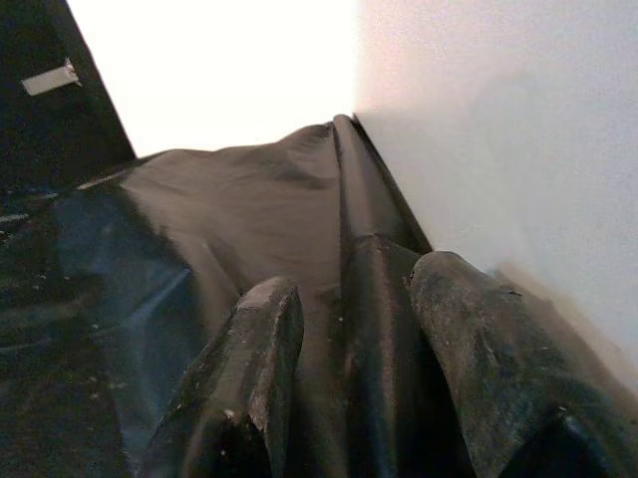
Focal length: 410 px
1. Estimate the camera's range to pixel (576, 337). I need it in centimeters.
Estimated at 8.7 cm.
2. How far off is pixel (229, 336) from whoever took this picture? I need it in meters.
Roughly 0.071 m.
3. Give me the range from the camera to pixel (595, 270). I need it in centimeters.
Estimated at 7.9 cm.
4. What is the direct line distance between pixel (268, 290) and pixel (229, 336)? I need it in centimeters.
Roughly 1.7 cm in a straight line.
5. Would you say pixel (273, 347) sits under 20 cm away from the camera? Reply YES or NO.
YES
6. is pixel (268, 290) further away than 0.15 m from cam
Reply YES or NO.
NO
